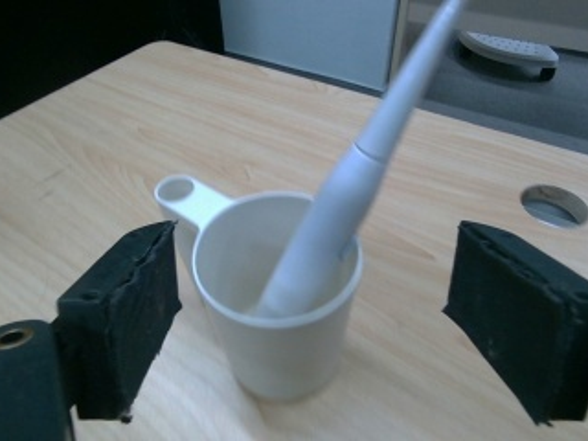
Estimate the distance from the camera to the point at column 201, row 260. about 180 millimeters
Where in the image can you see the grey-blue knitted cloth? not in view
Does the camera see the white cup at column 287, row 353 from a shorter distance than the point at column 462, row 68? yes
